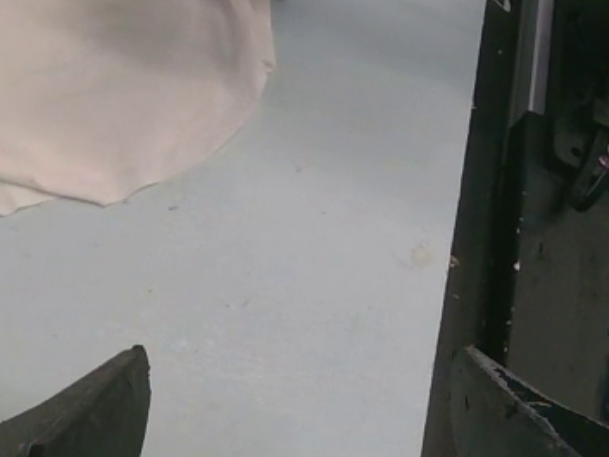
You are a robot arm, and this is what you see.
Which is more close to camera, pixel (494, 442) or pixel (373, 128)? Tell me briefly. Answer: Pixel (494, 442).
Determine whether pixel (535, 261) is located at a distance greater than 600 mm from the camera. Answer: No.
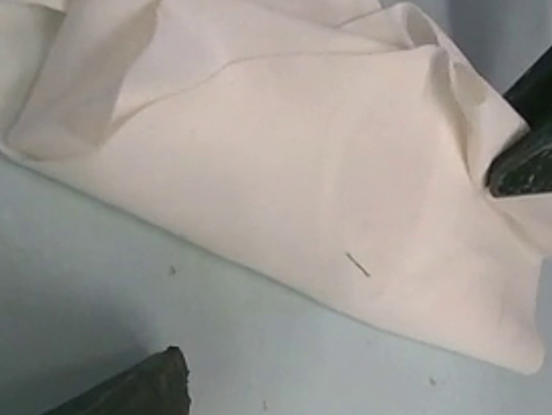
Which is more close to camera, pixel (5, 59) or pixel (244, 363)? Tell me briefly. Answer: Pixel (5, 59).
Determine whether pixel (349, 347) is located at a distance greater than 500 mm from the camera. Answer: No.
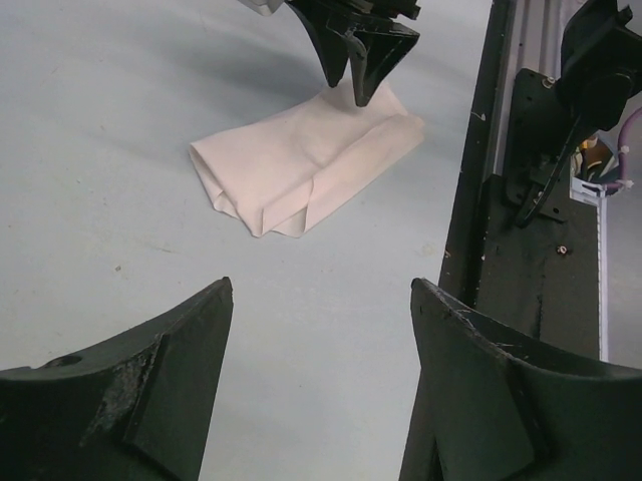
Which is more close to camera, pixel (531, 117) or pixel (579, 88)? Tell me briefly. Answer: Pixel (579, 88).
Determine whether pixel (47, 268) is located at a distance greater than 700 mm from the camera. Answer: No.
